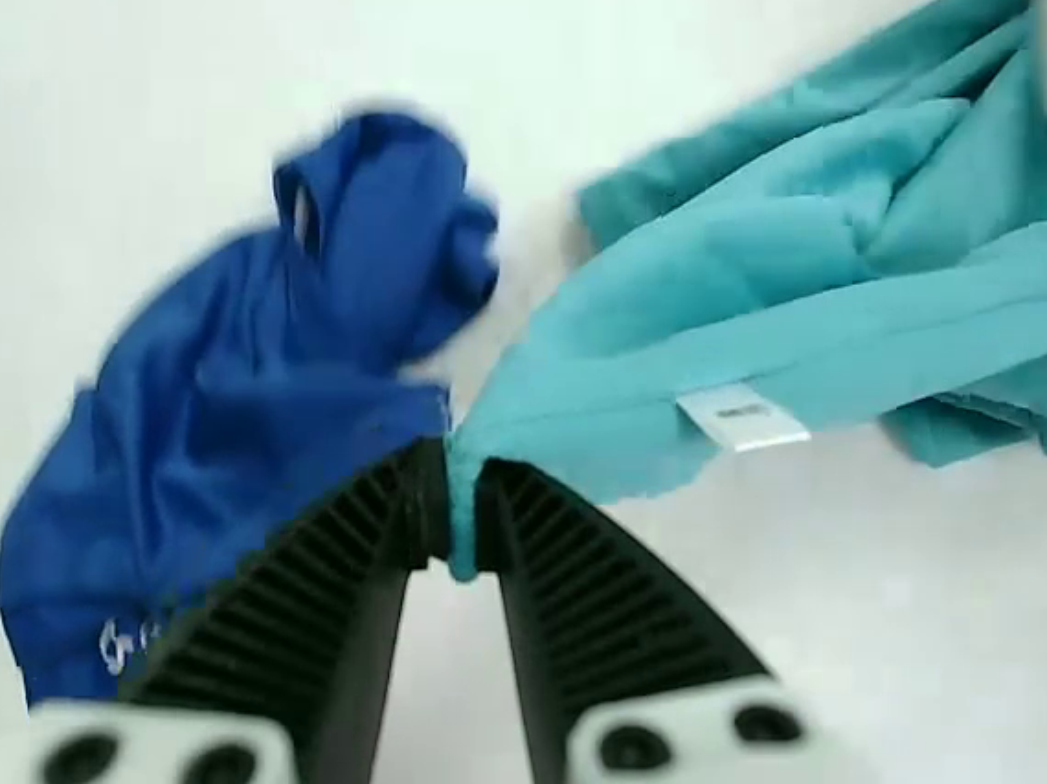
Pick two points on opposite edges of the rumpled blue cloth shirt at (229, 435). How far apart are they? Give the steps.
Physical span ≈ 26.1 cm
Opposite edges: (17, 660), (465, 187)
Apparent span = sqrt((465 - 17)^2 + (660 - 187)^2) = 651 px
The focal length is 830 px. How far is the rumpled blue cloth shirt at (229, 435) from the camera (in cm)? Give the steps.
Depth = focal length * physical span / apparent span = 830 * 26.1 / 651 = 33.3 cm
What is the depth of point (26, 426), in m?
0.407
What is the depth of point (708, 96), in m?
0.313
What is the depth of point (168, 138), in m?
0.408
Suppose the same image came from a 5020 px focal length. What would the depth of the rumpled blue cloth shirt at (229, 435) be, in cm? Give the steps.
Depth = focal length * physical span / apparent span = 5020 * 26.1 / 651 = 201.3 cm
